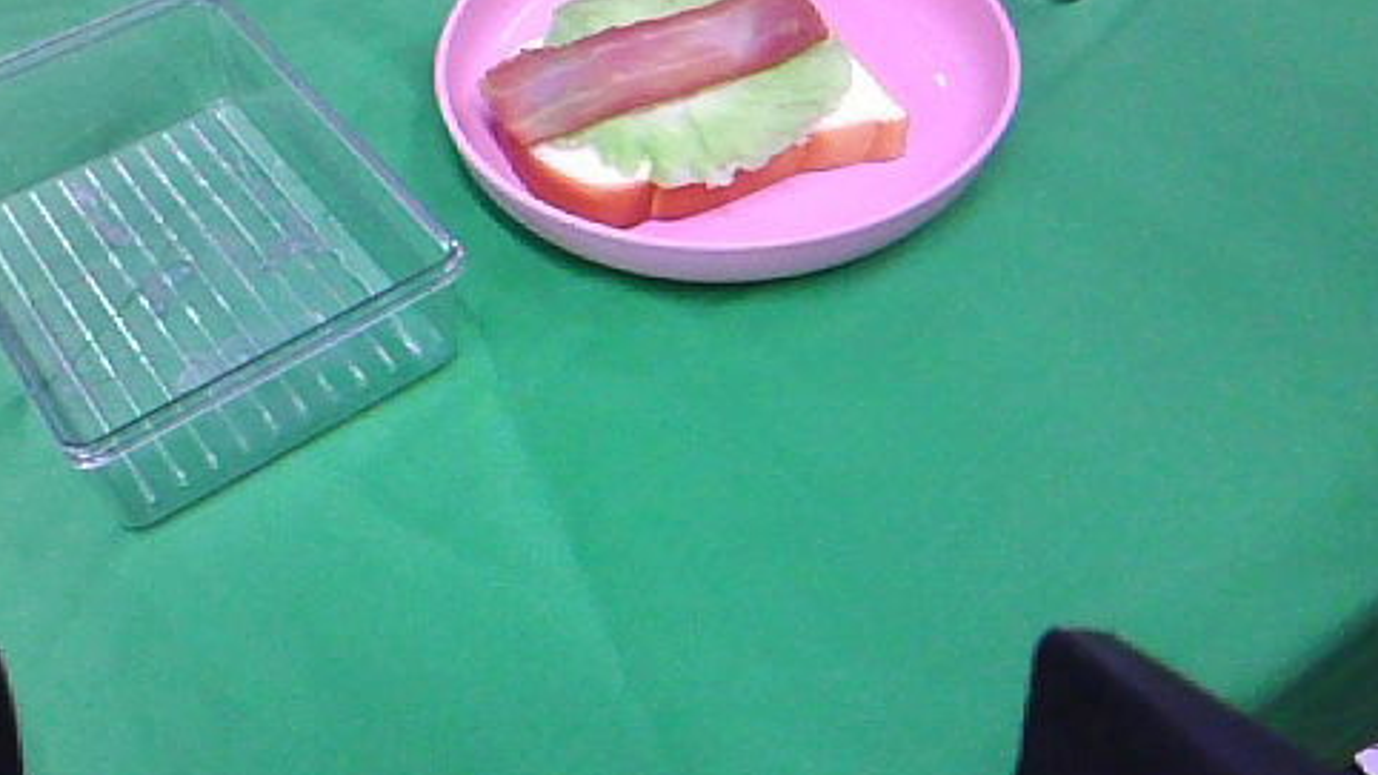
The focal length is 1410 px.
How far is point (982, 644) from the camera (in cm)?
39.2
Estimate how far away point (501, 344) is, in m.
0.48
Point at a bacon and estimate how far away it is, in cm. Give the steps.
Location: (550, 92)
Opposite edges: (492, 110), (810, 6)
Span in pixels = √((810 - 492)² + (110 - 6)²) = 335 px
Physical span ≈ 12.5 cm
Distance from the camera = focal length × physical span / span in pixels = 1410 × 12.5 / 335 = 52.6 cm
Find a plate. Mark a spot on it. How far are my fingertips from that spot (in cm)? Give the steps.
Where the fingertips would meet: pixel (514, 737), depth ≈ 12.1 cm
Plate: pixel (904, 1), depth ≈ 55.5 cm
Ahead = object depth - fingertip depth = 55.5 - 12.1 = 43.4 cm
Right of the fingertips ≈ 15.3 cm
Down from the fingertips ≈ -17.5 cm
Total distance = √(ahead² + right² + down²) = √(43.4² + 15.3² + (-17.5)²) = 49.2 cm
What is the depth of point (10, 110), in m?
0.52
